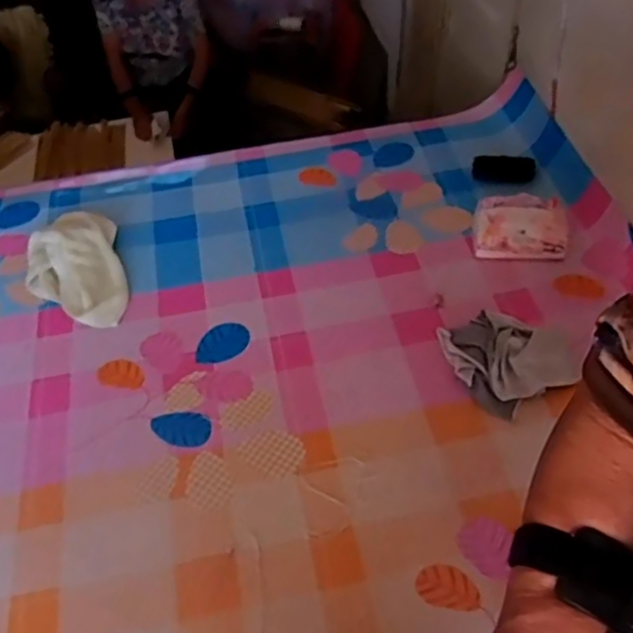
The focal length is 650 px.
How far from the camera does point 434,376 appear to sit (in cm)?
92.6

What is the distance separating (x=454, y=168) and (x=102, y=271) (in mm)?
641

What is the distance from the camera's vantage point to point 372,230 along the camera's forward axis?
113.3 cm

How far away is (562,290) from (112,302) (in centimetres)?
70.3

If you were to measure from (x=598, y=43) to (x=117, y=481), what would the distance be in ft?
3.204

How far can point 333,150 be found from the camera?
122.2 centimetres

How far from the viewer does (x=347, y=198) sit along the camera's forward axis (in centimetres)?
118.3

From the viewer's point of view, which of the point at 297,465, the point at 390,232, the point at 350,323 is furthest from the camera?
the point at 390,232

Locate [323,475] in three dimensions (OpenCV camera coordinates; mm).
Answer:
(9, 208, 856)

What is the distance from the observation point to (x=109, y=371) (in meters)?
0.967

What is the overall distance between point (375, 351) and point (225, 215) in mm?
392

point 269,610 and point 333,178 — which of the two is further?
point 333,178

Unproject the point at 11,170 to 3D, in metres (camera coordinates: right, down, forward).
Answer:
(-0.991, -0.474, 2.131)

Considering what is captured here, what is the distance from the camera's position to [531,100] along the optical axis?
3.837 feet

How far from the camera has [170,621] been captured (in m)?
0.755

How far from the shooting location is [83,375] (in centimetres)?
96.7

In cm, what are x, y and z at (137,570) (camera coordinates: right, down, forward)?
(-21.7, 30.7, 79.1)

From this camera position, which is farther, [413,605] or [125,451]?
[125,451]

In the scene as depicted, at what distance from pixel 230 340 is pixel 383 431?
0.276 meters

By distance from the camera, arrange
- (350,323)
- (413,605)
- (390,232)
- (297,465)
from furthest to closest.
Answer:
1. (390,232)
2. (350,323)
3. (297,465)
4. (413,605)

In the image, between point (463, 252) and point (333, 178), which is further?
point (333, 178)

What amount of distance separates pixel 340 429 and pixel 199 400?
20.5 centimetres

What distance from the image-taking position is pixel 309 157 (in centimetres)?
122.1
